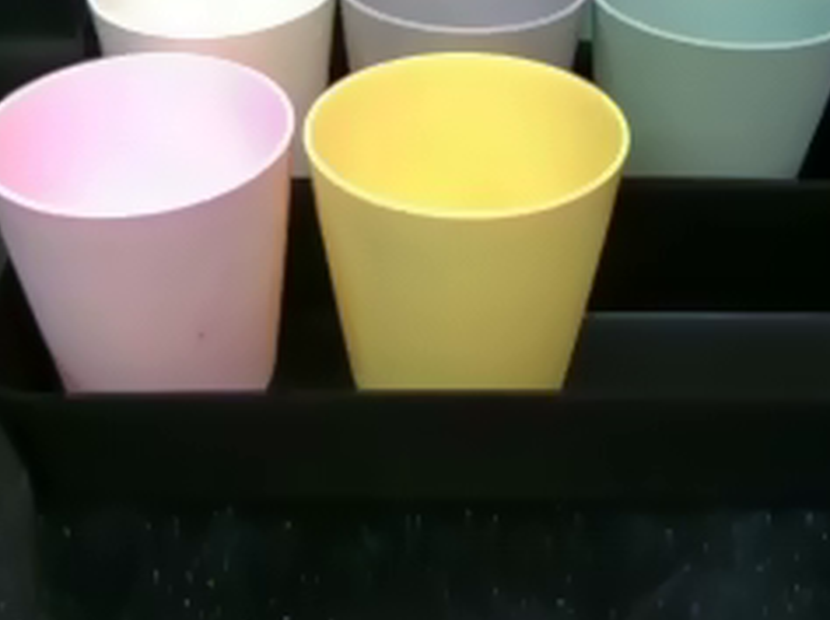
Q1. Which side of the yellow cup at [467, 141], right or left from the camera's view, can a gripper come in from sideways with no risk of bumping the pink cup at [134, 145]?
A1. Right.

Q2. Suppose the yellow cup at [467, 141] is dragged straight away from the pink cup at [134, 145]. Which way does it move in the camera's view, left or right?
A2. Right.

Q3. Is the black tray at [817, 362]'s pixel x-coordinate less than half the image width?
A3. No.

